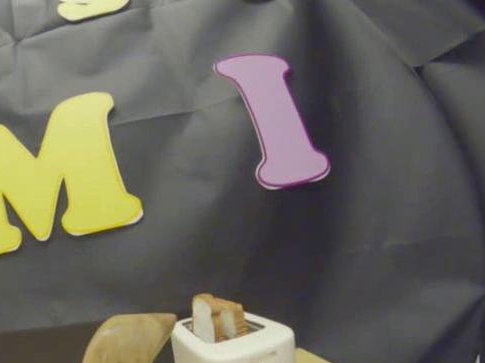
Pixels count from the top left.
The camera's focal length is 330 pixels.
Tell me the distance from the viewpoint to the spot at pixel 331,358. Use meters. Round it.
Roughly 0.58 meters
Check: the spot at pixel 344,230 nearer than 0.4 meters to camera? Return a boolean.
False
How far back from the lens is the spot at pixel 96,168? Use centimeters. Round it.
Roughly 56 centimeters
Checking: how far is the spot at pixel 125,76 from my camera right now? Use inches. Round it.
Roughly 25 inches
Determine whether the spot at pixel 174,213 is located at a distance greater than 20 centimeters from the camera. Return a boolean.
True
